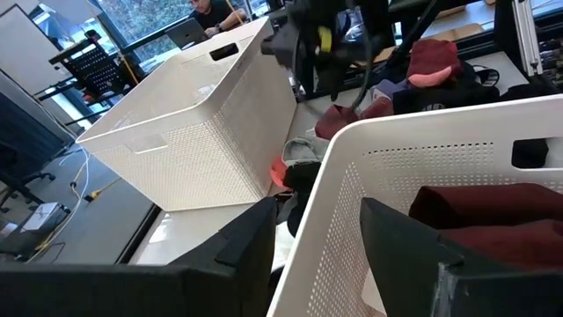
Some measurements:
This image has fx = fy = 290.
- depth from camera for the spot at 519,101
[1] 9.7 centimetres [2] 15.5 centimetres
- 2
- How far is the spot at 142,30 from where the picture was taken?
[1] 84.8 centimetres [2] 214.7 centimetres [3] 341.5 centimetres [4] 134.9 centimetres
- 3
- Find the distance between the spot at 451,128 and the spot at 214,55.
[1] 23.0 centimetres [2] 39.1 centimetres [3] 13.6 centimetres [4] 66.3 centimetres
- 4
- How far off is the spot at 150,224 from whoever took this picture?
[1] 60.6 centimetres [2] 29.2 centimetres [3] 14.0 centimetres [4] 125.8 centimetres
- 1
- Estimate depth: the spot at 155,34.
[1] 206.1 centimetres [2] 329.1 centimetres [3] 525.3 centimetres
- 2
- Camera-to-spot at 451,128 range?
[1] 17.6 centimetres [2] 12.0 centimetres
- 1
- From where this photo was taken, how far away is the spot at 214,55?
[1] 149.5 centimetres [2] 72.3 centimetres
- 2
